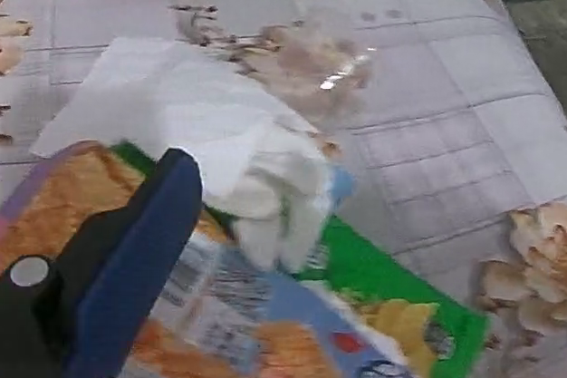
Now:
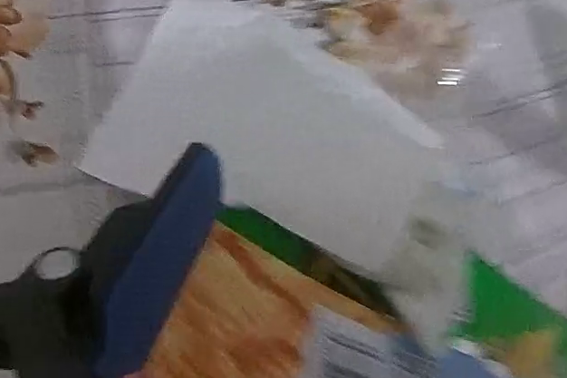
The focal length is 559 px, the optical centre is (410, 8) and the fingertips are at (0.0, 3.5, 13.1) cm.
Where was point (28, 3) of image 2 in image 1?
[8, 40]
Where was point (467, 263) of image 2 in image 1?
[330, 225]
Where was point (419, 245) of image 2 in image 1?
[276, 197]
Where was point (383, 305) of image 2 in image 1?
[228, 228]
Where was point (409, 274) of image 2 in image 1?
[259, 214]
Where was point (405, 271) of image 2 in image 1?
[255, 211]
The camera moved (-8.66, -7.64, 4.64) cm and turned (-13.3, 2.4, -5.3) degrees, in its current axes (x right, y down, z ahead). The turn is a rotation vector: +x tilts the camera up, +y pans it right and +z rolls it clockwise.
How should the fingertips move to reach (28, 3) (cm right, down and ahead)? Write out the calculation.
Same point in image 1: (8, 40)
Lens distortion: large, but it mostly cancels out here
Corrected for the turn = (8, 40) rotated by (13.3, -2.4, 5.3) degrees = (-33, -133)
Shift in y = -133 - 3 = -136 px
Pixels from centre = -133 - 8 = -141 px
Depth = (focal length × move down - pixels from centre × move ahead) / shift = (559 × (-7.64) - (-141) × 4.64) / (-136) = (-4270.76 - (-654.24)) / (-136) = -3616.52 / (-136) = 26.6 cm
Right of the camera ≈ -21.9 cm
Down from the camera ≈ -0.3 cm
From the fingertips = (right, down, depth) - fingertips = (-21.9, -0.3, 26.6) - (0.0, 3.5, 13.1) = (-21.9, -3.8, 13.5) cm
Between the fingers? no
